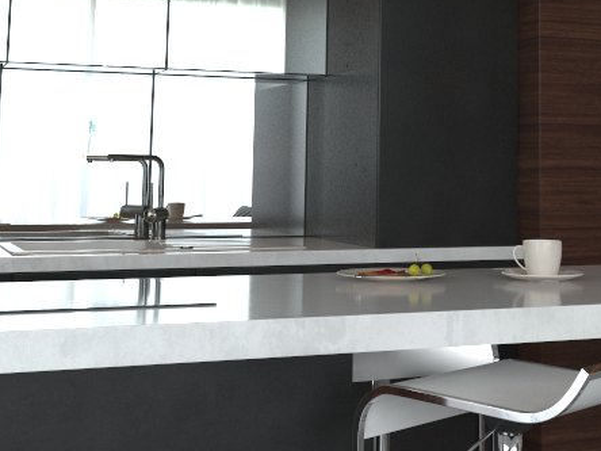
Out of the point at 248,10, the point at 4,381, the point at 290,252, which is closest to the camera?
the point at 4,381

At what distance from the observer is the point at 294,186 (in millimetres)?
4334

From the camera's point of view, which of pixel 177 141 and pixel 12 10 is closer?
pixel 12 10

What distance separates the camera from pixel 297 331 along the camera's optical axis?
201 centimetres

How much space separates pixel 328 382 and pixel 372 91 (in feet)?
5.43

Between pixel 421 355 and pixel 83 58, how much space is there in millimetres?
1813

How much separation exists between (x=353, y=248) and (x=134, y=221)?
846 millimetres

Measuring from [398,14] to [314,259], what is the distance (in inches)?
31.5

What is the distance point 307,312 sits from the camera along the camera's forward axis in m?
2.08

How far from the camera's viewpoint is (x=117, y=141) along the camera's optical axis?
4128mm

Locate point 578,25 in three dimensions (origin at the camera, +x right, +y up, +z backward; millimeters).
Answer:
(894, 635, -3757)

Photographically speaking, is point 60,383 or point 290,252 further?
point 290,252

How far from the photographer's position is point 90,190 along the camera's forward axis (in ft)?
13.5

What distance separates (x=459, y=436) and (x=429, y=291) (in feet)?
5.02

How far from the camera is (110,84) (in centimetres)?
411

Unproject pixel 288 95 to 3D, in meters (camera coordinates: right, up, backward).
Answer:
(-0.04, 0.46, -4.31)

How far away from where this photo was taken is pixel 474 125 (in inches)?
150

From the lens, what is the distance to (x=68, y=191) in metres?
4.08

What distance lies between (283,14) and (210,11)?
0.84 ft

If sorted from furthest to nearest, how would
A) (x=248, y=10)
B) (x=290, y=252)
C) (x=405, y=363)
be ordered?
(x=248, y=10)
(x=290, y=252)
(x=405, y=363)

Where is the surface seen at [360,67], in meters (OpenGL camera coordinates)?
(0.19, 0.51, -3.84)

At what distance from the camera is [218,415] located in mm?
2187
